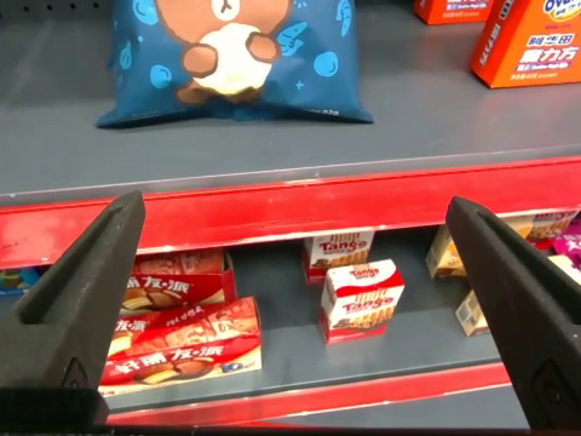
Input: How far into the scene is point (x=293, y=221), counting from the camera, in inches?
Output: 10.6 inches.
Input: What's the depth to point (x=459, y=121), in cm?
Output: 31.1 centimetres.
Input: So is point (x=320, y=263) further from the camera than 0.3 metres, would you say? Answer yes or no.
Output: Yes.
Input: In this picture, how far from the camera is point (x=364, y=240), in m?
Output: 0.635 metres.
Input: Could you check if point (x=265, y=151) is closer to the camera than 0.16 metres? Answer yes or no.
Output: No.
